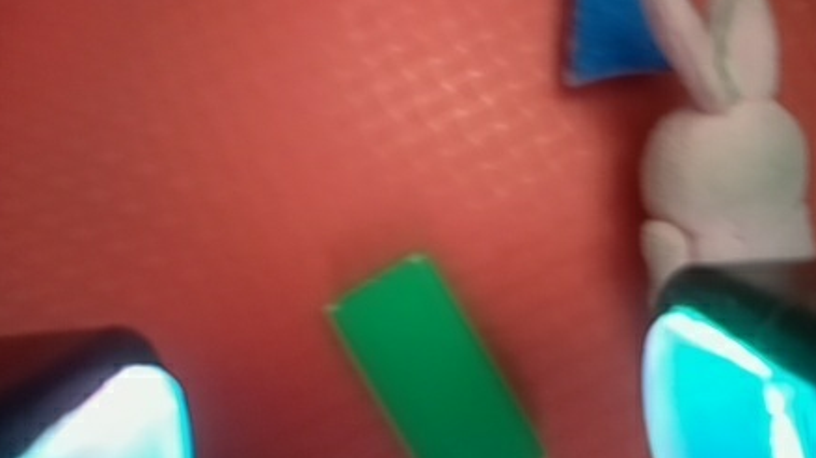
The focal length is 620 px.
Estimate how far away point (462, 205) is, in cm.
17.3
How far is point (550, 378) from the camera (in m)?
0.17
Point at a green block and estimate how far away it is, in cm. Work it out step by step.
Pixel: (455, 414)
Opposite edges: (388, 414), (486, 354)
Span in the image = sqrt((486 - 388)**2 + (414 - 354)**2) = 115 px
Physical span ~ 2.9 cm
Distance from the camera = focal length * physical span / span in the image = 620 * 2.9 / 115 = 15.6 cm
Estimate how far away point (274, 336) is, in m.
0.17
